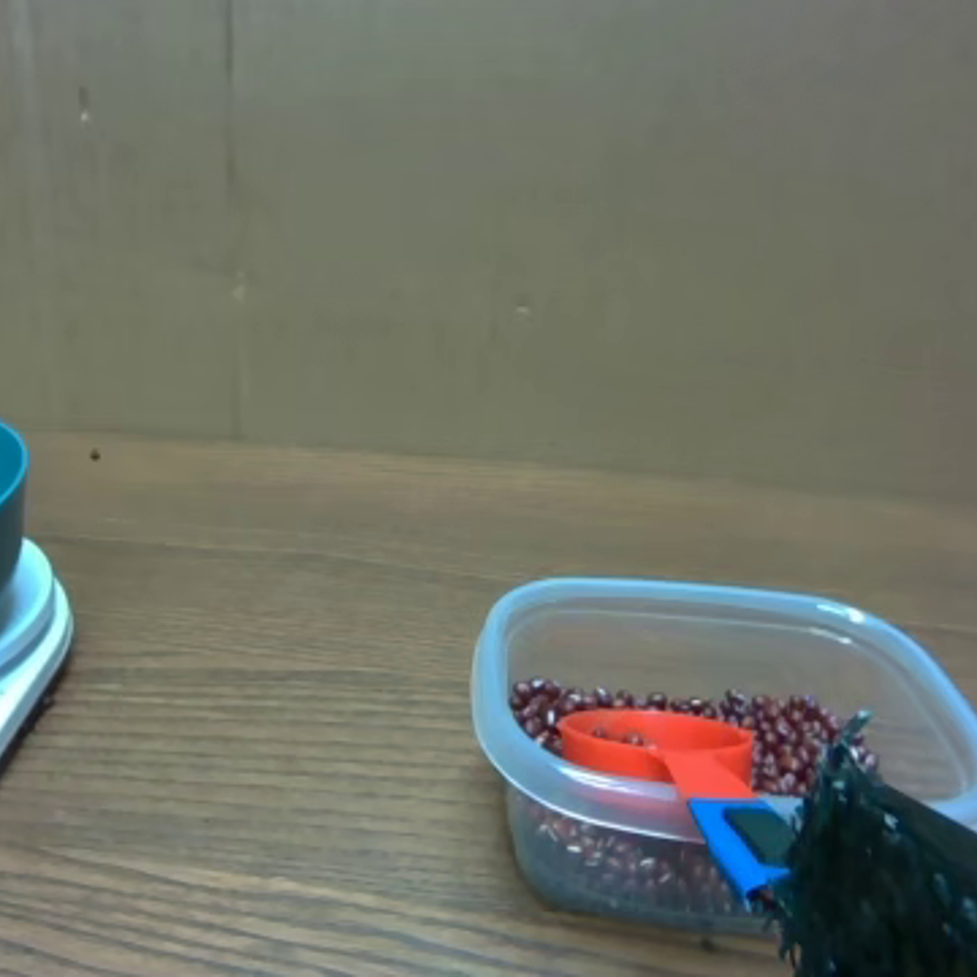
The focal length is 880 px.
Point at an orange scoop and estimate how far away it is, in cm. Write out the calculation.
Location: (698, 761)
Edges: (563, 739), (751, 766)
Size in the image = √((751 - 563)² + (766 - 739)²) = 190 px
Actual size ≈ 6.0 cm
Distance = focal length · actual size / size in the image = 880 · 6.0 / 190 = 27.8 cm
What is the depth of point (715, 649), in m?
0.345
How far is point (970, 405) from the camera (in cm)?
56.7
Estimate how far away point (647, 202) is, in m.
0.542
